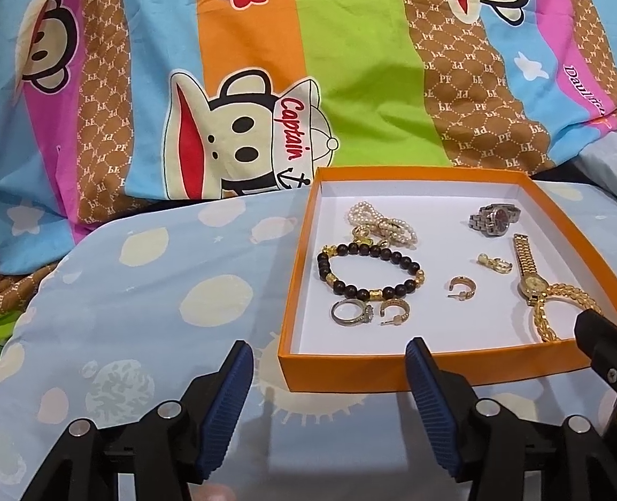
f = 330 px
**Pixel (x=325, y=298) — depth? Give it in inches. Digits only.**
8.0

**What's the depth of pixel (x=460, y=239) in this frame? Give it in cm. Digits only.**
23.9

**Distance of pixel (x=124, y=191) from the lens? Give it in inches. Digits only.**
14.5

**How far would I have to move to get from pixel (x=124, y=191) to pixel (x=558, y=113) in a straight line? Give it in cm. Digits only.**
59.7

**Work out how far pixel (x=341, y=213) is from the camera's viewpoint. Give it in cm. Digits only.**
28.4

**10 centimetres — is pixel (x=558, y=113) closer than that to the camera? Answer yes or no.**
no

